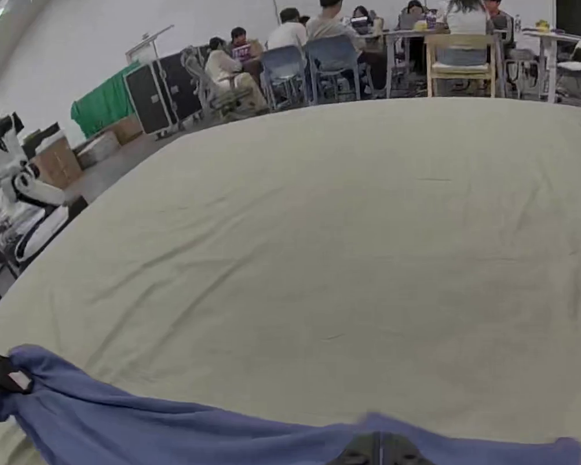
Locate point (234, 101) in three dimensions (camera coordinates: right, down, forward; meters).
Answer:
(-0.757, -1.629, 4.008)

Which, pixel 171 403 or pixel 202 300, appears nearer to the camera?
pixel 171 403

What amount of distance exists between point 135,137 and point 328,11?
6147mm

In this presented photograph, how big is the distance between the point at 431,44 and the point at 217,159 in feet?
6.999

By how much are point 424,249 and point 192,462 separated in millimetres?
368

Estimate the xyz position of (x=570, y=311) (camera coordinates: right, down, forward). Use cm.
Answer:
(29.2, 7.2, 25.2)

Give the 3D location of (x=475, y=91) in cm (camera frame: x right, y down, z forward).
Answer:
(181.3, -159.5, 295.4)

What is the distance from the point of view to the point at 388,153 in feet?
2.339

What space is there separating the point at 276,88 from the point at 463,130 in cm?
366.4

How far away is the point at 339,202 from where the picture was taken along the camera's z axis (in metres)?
0.572

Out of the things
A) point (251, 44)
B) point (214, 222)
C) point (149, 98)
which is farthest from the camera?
point (149, 98)

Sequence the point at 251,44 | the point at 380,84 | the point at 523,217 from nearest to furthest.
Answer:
1. the point at 523,217
2. the point at 380,84
3. the point at 251,44

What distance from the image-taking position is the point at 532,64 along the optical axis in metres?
2.707

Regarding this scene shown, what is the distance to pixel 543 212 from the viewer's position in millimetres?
397

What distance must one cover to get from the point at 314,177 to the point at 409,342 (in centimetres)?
46.4

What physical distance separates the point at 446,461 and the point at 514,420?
0.231 feet

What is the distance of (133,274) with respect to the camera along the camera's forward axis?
0.603 m

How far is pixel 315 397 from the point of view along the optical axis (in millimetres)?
279

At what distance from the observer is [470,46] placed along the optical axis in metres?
2.049

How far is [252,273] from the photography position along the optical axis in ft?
1.553

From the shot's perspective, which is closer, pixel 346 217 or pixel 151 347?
pixel 151 347

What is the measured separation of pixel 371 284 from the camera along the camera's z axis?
1.254ft

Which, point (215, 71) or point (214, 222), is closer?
point (214, 222)
